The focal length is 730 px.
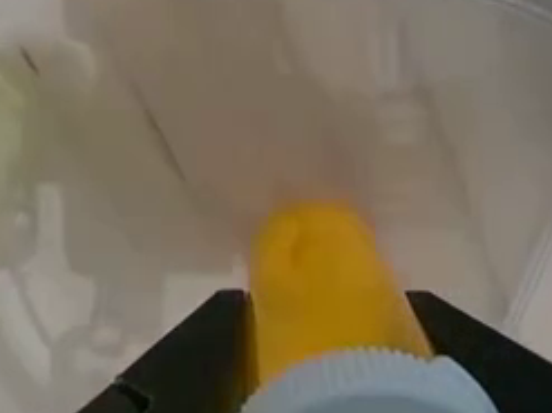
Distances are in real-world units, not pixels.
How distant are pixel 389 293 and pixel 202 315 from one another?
2.4cm

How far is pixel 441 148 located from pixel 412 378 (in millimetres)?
74

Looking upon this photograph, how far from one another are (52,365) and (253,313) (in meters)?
0.054

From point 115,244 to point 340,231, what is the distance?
1.64 inches

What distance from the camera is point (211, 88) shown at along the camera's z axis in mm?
122

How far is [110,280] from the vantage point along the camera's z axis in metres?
0.130

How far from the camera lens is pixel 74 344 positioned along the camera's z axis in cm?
13.3

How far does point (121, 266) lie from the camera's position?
0.130 meters

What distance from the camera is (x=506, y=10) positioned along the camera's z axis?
4.92 inches

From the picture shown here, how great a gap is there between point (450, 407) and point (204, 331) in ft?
0.113

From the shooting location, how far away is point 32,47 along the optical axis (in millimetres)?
117

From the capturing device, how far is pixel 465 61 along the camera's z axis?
12.7cm

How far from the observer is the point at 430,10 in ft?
0.404

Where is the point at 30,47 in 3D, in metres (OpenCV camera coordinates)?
(-0.040, -0.026, 0.117)

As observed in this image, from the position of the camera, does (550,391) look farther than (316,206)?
No

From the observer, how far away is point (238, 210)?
130mm

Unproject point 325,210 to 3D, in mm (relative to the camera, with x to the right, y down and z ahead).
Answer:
(8, 1, 125)

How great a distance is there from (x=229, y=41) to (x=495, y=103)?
49 mm

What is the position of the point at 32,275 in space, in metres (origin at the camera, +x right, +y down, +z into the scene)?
(-0.044, 0.012, 0.128)

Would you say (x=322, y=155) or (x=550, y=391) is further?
(x=322, y=155)
